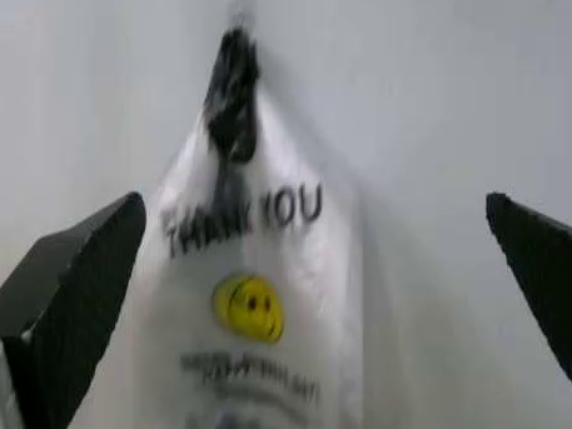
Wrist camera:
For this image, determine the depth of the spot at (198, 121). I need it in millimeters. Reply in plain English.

About 511 mm from the camera.

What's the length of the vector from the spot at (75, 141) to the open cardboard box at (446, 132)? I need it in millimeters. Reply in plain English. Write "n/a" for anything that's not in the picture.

n/a

